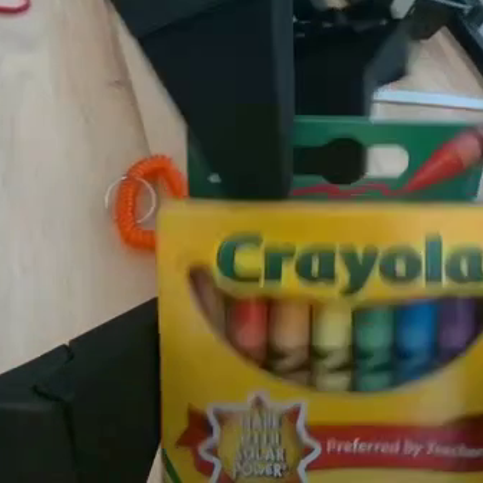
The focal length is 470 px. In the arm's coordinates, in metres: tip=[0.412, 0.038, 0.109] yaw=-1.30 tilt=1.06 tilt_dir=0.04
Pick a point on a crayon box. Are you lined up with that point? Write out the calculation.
Crayon box: at (341, 331)
Spot straight below the gripper: (345, 305)
Gap right in the picture: about -0.011 m
Gap up in the picture: about -0.016 m
Picture right, in the arm's axes = (cos(yaw), sin(yaw)) = (cos(-1.30), sin(-1.30)) = (0.267, -0.964)
Picture up, in the arm's axes = (-sin(yaw), cos(yaw)) = (0.964, 0.267)
Move = gap right * picture right + gap up * picture up = -0.011 * (0.267, -0.964) + (-0.016) * (0.964, 0.267) = (-0.018, 0.006) m
New position = tip + move = (0.412, 0.038) + (-0.018, 0.006) = (0.394, 0.044) m
Distance to move = sqrt((-0.018)^2 + 0.006^2) = 0.019 m
Lined up (within 0.02 m)? 0.019 < 0.02, so yes
